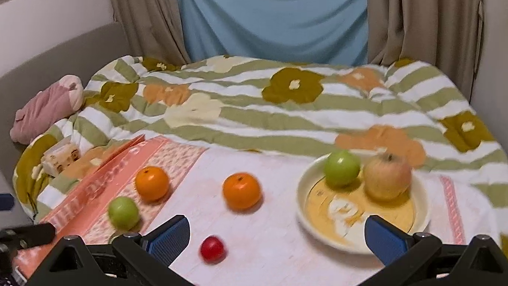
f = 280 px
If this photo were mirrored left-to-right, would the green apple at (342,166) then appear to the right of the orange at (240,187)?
No.
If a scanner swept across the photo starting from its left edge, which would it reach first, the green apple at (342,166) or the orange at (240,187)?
The orange.
